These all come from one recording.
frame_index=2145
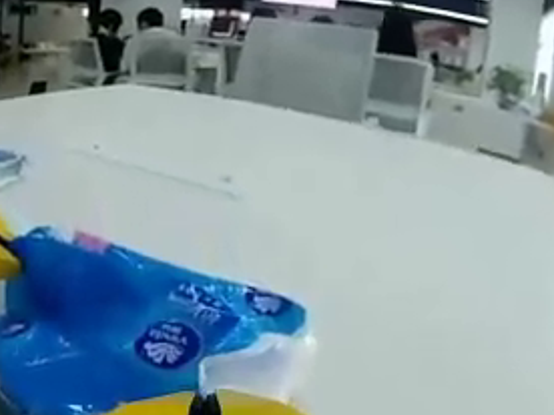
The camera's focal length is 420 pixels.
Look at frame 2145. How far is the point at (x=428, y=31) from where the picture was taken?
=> 477 centimetres
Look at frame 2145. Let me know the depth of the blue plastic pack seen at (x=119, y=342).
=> 15 centimetres
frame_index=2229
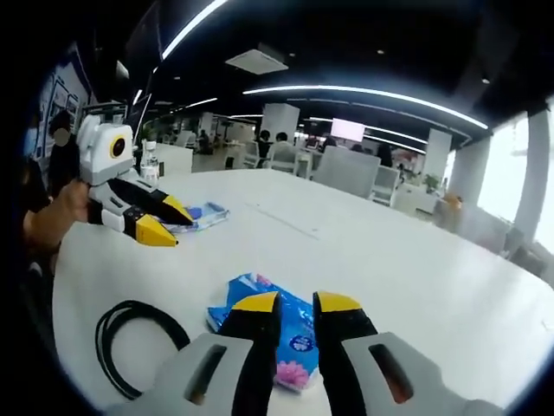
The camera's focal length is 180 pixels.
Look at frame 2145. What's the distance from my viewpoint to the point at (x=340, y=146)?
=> 69 centimetres
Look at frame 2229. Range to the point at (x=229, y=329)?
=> 6 centimetres
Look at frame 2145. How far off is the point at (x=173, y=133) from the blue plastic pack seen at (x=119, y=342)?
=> 54 centimetres
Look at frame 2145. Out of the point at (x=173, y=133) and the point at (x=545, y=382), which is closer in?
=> the point at (x=545, y=382)
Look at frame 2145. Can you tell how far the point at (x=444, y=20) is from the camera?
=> 477 centimetres
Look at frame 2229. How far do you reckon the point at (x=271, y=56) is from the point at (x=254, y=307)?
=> 357 centimetres
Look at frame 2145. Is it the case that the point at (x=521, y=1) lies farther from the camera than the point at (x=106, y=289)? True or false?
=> true
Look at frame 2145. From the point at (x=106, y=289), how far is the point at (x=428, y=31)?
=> 549 centimetres
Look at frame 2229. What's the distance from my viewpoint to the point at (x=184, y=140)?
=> 224 centimetres
